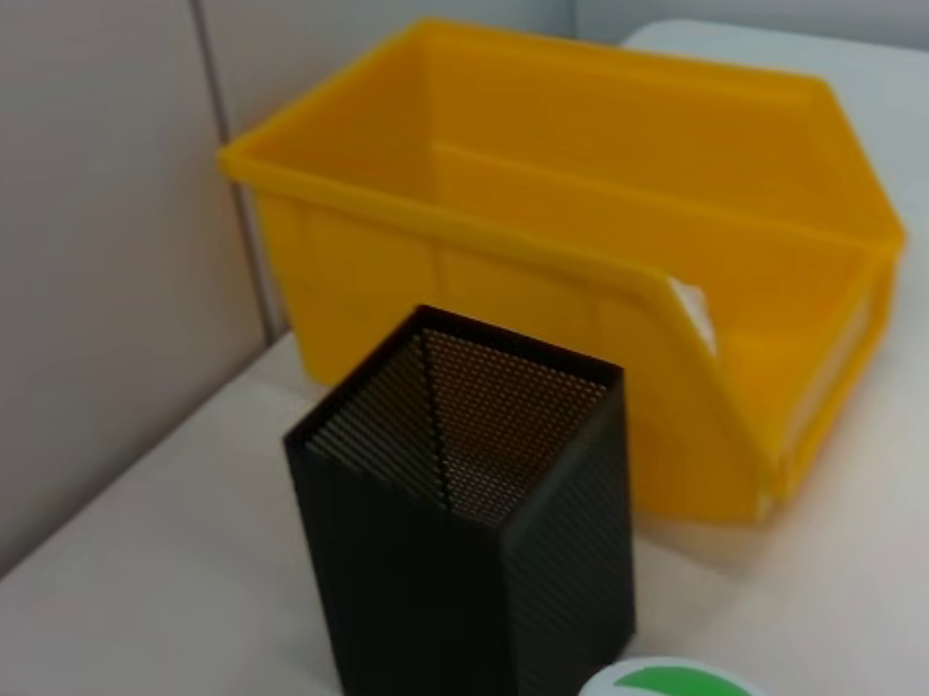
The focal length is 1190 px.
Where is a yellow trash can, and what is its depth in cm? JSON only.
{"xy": [521, 182], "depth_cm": 53.5}
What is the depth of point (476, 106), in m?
0.533
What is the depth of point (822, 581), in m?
0.401
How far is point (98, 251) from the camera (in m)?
0.451
